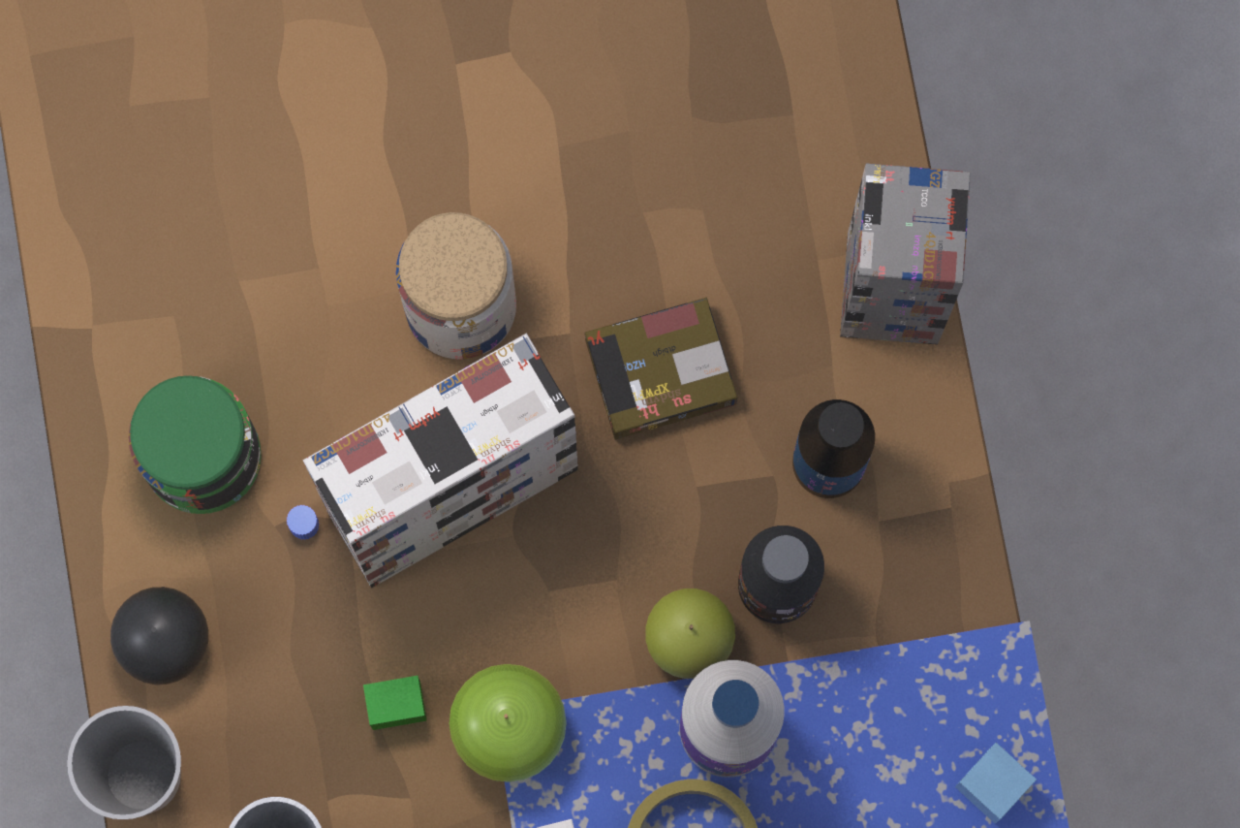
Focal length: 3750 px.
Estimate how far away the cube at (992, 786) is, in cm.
254.2
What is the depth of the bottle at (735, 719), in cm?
243.8
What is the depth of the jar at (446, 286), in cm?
252.2
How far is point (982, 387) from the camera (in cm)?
348.5
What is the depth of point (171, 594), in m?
2.542
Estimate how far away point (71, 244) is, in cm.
264.1
